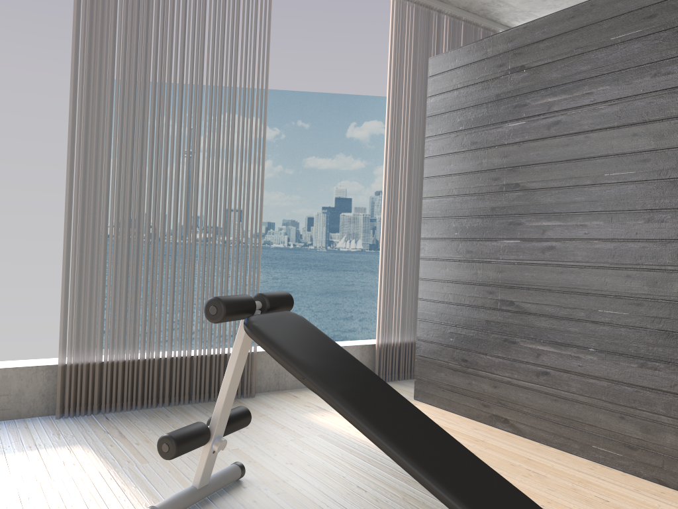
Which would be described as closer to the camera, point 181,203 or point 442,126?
point 181,203

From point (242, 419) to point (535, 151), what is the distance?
195 cm

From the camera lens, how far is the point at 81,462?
2390mm

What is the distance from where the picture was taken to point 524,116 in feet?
10.0

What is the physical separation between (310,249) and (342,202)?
10.4ft

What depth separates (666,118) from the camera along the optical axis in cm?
246

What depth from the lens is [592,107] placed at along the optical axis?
2739 millimetres

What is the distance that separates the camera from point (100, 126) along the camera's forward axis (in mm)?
3036

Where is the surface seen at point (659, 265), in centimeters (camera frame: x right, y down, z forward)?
(134, 5, 246)

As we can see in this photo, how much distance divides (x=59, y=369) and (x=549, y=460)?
2409mm

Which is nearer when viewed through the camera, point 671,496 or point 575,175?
point 671,496

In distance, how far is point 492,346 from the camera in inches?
125

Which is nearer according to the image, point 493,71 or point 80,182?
point 80,182

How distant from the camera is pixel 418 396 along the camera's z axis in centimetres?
365

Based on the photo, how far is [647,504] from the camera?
2.23 m

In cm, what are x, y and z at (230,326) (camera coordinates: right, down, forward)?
(-64, 42, 347)

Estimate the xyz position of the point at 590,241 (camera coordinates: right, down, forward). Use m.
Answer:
(1.17, -0.06, 2.72)

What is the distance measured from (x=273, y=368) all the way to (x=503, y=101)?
2.10 metres

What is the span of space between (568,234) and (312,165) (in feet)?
99.9

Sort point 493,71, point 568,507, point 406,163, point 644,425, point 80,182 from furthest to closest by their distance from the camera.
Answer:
point 406,163
point 493,71
point 80,182
point 644,425
point 568,507

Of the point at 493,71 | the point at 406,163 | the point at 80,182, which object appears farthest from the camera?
the point at 406,163

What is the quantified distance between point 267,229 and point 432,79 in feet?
96.3

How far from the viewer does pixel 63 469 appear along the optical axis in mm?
2311
